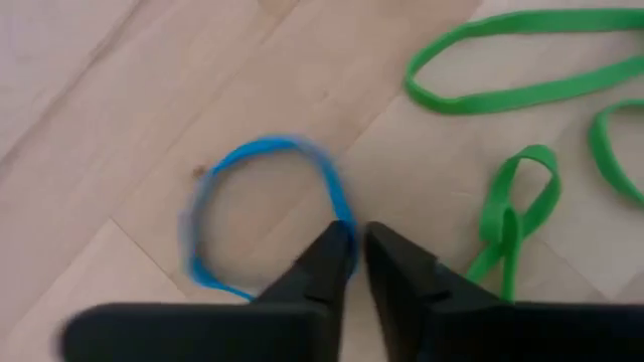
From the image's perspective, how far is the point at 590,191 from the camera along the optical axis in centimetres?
9.9

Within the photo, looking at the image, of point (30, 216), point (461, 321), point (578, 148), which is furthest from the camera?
point (30, 216)

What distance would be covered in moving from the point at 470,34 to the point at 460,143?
0.034m

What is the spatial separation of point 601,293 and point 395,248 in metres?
0.071

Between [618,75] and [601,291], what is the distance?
6.6 cm

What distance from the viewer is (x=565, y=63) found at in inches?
3.91

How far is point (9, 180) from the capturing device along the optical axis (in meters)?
0.121

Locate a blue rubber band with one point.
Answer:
[264,216]

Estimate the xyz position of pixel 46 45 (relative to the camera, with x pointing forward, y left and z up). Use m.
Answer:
(0.119, 0.102, 0.051)

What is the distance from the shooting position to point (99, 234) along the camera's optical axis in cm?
11.7

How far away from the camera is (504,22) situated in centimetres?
10.0

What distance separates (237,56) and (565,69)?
10.5cm

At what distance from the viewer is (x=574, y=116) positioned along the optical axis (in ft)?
0.325

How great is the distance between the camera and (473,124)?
0.102 m

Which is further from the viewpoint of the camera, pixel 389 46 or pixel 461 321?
pixel 389 46

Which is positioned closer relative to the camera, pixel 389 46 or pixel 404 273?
pixel 404 273

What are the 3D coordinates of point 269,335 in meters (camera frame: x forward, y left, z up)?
(0.035, 0.006, -0.016)

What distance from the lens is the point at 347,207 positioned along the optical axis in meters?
0.106
